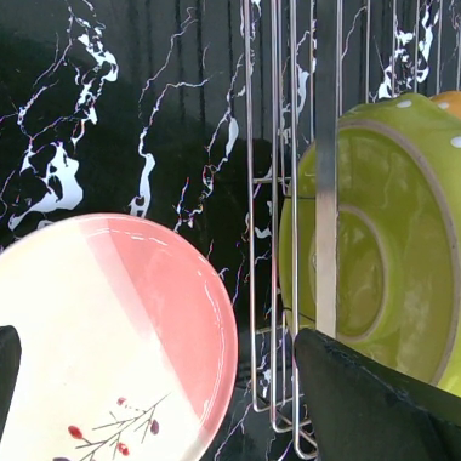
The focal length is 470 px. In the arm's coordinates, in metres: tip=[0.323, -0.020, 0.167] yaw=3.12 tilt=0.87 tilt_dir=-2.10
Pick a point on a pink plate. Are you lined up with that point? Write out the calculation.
Pink plate: at (120, 311)
Spot straight below the gripper: (36, 281)
Offset right in the image ≈ 0.054 m
Offset up in the image ≈ -0.023 m
Image right, in the arm's axes = (cos(yaw), sin(yaw)) = (cos(3.12), sin(3.12)) = (-1.000, 0.022)
Image up, in the arm's axes = (-sin(yaw), cos(yaw)) = (-0.022, -1.000)
Move = offset right × image right + offset up × image up = 0.054 × (-1.000, 0.022) + (-0.023) × (-0.022, -1.000) = (-0.053, 0.024) m
New position = tip + move = (0.323, -0.020) + (-0.053, 0.024) = (0.270, 0.004) m
Distance to move = √((-0.053)² + 0.024²) = 0.058 m
Lined up (within 0.02 m)? 0.058 ≥ 0.02, so no
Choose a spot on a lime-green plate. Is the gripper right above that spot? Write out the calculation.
Lime-green plate: at (438, 249)
Spot straight below the gripper: (36, 281)
Offset right in the image ≈ 0.130 m
Offset up in the image ≈ 0.026 m
Image right, in the arm's axes = (cos(yaw), sin(yaw)) = (cos(3.12), sin(3.12)) = (-1.000, 0.022)
Image up, in the arm's axes = (-sin(yaw), cos(yaw)) = (-0.022, -1.000)
Move = offset right × image right + offset up × image up = 0.130 × (-1.000, 0.022) + 0.026 × (-0.022, -1.000) = (-0.131, -0.023) m
New position = tip + move = (0.323, -0.020) + (-0.131, -0.023) = (0.192, -0.043) m
Distance to move = √((-0.131)² + (-0.023)²) = 0.133 m
Lined up (within 0.02 m)? 0.133 ≥ 0.02, so no
